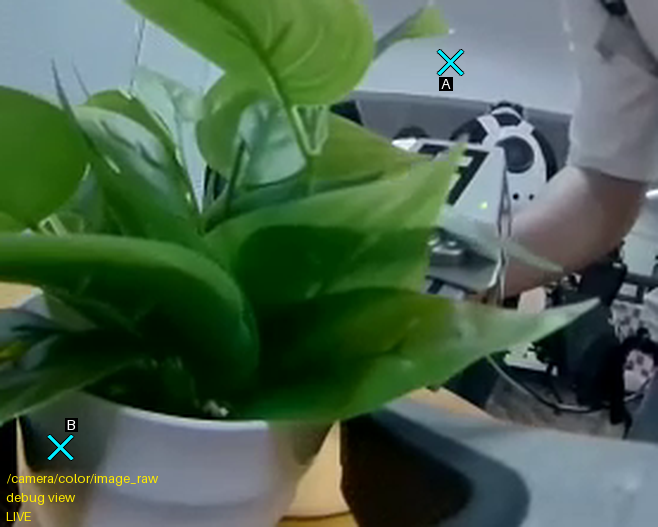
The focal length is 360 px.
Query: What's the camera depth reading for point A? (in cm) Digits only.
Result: 279.3
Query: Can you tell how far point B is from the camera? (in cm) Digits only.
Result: 7.3
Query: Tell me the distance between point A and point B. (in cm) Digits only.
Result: 335.8
